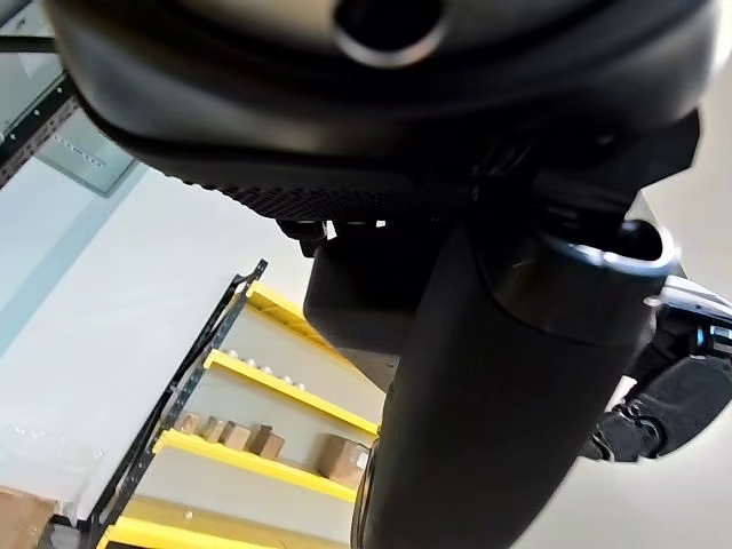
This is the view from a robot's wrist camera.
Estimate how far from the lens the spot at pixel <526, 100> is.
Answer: 0.05m
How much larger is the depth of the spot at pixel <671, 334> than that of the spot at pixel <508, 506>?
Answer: 0.21m
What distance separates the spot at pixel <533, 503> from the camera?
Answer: 0.09m
